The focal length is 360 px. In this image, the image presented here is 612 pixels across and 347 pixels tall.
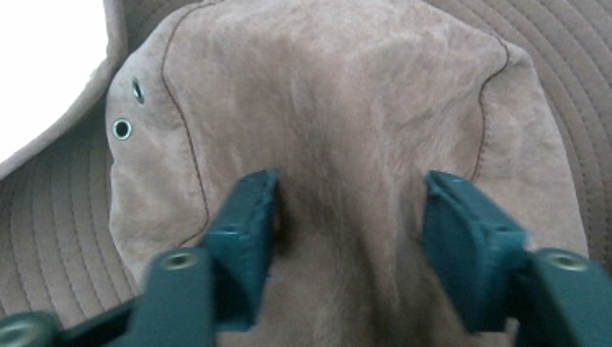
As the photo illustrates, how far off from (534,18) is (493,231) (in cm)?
16.6

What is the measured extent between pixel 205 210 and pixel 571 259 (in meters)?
0.103

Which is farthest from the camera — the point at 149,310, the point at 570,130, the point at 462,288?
the point at 570,130

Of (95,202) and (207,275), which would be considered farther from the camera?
(95,202)

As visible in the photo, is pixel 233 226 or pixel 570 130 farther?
pixel 570 130

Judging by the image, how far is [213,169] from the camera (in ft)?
0.401

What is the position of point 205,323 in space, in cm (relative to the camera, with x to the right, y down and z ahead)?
(-1.5, 2.3, 5.4)

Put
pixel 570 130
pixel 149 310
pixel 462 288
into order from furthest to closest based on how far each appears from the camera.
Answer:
pixel 570 130 > pixel 462 288 > pixel 149 310

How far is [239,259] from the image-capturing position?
74 millimetres

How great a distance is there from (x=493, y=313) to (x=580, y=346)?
0.026 m

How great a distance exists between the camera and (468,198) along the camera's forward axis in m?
0.085

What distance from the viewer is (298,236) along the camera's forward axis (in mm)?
109

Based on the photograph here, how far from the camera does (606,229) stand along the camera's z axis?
0.172 metres

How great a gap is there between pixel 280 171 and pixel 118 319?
0.057 metres

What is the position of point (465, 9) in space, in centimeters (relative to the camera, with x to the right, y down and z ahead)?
(8.4, -8.6, 18.3)

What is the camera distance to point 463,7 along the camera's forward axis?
18.5 centimetres

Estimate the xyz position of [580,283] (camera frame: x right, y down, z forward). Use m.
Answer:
(0.048, 0.019, 0.059)

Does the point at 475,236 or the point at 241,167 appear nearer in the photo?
the point at 475,236

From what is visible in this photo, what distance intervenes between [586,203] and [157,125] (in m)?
0.201

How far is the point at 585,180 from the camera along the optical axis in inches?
6.79

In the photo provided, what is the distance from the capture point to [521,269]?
70 millimetres

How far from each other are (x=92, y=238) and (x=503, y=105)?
0.642ft

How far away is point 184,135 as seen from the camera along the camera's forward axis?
0.124 meters
